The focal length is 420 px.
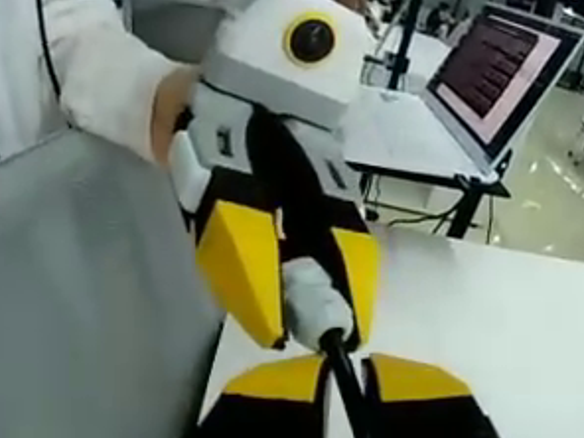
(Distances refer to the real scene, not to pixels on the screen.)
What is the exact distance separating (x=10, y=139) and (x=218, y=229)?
0.179m

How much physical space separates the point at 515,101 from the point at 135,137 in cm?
50.2

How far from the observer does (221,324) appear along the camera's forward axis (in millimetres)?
448

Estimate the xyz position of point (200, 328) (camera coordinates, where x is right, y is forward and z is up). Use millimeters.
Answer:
(-94, 405, -111)

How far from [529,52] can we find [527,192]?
2636mm

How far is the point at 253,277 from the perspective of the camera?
13.6cm

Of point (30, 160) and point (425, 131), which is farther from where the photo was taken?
point (425, 131)

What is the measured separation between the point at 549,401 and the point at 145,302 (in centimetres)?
45.5

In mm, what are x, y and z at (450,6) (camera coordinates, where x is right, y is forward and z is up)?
(1767, 4025, 2410)

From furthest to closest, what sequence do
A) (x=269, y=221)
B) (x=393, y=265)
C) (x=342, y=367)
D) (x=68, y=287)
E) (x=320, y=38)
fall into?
(x=393, y=265)
(x=68, y=287)
(x=320, y=38)
(x=269, y=221)
(x=342, y=367)

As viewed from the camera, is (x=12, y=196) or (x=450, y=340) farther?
(x=450, y=340)

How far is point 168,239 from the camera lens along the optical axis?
36.2cm

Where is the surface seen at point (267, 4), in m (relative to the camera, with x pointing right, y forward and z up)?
(-0.014, 0.179, 0.101)

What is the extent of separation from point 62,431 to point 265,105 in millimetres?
253

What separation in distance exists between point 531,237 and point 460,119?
6.515 feet

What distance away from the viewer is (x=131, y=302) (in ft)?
1.031

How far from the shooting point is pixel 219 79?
0.632 ft

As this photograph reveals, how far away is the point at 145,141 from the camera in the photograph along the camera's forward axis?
0.260 metres

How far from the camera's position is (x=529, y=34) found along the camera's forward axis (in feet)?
1.693

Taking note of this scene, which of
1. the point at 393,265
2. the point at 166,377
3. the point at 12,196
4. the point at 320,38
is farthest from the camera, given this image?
the point at 393,265

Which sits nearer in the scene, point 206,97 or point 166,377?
point 206,97

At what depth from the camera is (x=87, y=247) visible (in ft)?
0.898

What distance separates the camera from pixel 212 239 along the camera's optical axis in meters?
0.146
